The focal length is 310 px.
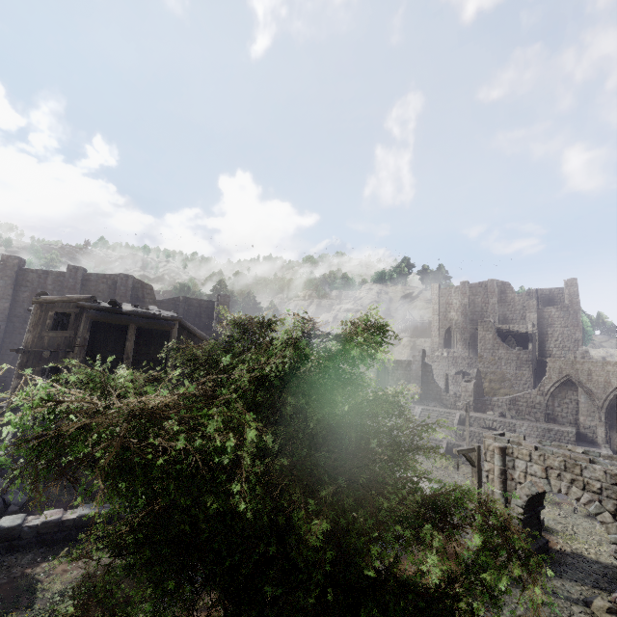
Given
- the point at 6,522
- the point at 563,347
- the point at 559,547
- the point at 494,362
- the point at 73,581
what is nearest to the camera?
the point at 73,581

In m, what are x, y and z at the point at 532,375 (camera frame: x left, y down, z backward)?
(-27.68, 8.27, -38.09)

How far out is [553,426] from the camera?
88.2 ft

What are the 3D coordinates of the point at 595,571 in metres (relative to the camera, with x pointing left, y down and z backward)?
(-12.33, 11.30, -13.27)

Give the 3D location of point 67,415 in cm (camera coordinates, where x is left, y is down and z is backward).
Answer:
(216, 95, -276)

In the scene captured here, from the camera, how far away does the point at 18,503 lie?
12.7 meters

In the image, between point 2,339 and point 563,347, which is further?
point 563,347

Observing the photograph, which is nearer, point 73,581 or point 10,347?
point 73,581

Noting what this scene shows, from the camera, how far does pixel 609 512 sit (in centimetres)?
1116

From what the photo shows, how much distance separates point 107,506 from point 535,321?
54509 mm

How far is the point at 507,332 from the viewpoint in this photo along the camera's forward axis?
1656 inches

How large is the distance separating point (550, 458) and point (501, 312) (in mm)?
42889

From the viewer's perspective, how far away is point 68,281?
95.3 feet

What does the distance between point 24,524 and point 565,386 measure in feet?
124

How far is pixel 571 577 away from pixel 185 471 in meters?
17.6

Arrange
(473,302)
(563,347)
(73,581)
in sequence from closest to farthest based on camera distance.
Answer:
1. (73,581)
2. (563,347)
3. (473,302)

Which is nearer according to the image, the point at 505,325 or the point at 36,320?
the point at 36,320

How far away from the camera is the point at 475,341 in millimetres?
51375

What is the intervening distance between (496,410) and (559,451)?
21.2 metres

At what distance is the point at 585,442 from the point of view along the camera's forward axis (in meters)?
26.2

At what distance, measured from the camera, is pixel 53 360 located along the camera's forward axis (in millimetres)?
15961

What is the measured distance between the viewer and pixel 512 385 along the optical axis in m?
39.2

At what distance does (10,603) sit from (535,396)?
3662 cm
